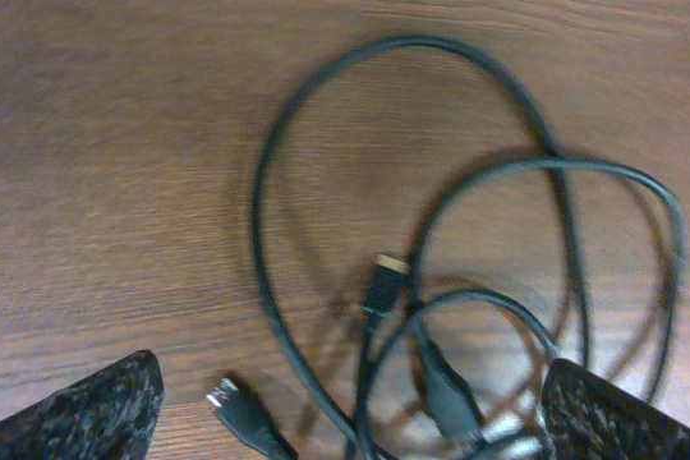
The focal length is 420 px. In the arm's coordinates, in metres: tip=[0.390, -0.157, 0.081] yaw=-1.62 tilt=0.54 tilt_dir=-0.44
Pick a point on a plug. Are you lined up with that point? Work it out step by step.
Plug: pixel (242, 413)
Going straight down, the gripper lands at: (312, 313)
Error right in the image ≈ -0.030 m
Error up in the image ≈ -0.039 m
Image right, in the arm's axes = (cos(yaw), sin(yaw)) = (cos(-1.62), sin(-1.62)) = (-0.049, -0.999)
Image up, in the arm's axes = (-sin(yaw), cos(yaw)) = (0.999, -0.049)
Move = error right × image right + error up × image up = -0.030 × (-0.049, -0.999) + (-0.039) × (0.999, -0.049) = (-0.037, 0.032) m
New position = tip + move = (0.390, -0.157) + (-0.037, 0.032) = (0.353, -0.125) m
Distance to move = √((-0.037)² + 0.032²) = 0.049 m
Lined up (within 0.02 m)? 0.049 ≥ 0.02, so no
